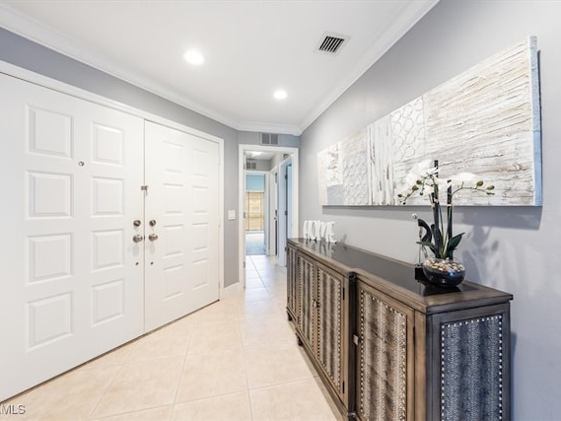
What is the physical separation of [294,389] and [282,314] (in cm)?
121

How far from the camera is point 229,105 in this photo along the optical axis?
296 centimetres

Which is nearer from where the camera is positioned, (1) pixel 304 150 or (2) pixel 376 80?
(2) pixel 376 80

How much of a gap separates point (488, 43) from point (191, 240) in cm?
284

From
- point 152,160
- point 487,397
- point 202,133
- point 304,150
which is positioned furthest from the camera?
point 304,150

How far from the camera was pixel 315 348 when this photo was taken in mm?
1831

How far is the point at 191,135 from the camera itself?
112 inches

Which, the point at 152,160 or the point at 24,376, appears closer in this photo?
the point at 24,376

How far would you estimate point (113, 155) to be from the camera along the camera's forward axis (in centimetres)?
211

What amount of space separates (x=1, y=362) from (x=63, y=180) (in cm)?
123

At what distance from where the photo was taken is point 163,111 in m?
2.54

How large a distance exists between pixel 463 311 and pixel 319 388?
4.04 ft

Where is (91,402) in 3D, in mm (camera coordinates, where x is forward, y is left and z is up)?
(1547, 1218, -1233)

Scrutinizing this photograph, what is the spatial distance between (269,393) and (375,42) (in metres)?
2.59

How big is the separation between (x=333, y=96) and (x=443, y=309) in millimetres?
2293

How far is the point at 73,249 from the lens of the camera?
185 cm

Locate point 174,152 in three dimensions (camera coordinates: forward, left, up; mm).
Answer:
(2637, 1157, 630)

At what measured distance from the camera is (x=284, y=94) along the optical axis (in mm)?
2710

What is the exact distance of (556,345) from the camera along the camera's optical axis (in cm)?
93

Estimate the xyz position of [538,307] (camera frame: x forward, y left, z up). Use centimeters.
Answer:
(98, -98, -37)

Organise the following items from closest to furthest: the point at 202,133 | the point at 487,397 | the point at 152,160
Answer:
the point at 487,397
the point at 152,160
the point at 202,133

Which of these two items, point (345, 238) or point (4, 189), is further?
point (345, 238)

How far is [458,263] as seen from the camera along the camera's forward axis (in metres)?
1.09
